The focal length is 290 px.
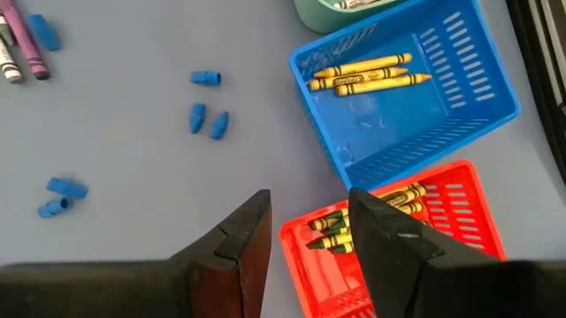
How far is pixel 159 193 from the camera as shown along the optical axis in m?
0.230

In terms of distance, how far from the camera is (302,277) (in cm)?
21.0

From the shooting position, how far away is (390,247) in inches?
2.81

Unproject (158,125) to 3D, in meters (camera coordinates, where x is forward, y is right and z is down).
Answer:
(0.231, -0.099, -0.026)

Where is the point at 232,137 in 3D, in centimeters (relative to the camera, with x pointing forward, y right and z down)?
(24.0, -4.1, -1.7)

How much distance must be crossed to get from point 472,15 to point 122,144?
29.0cm

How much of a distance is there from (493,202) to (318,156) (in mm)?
179

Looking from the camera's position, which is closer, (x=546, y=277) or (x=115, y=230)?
(x=546, y=277)

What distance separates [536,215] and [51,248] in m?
0.430

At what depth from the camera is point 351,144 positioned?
0.253 metres

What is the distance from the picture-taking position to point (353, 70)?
24.7 cm

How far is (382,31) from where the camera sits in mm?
225

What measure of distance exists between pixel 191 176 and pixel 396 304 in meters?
0.194

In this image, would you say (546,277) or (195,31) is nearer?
(546,277)

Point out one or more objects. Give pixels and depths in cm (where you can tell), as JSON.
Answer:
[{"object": "blue tray", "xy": [416, 97], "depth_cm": 26.3}, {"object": "red tray", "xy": [434, 220]}]

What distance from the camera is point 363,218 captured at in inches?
3.50

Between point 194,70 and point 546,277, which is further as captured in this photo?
point 194,70

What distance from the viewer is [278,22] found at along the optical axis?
0.813 feet
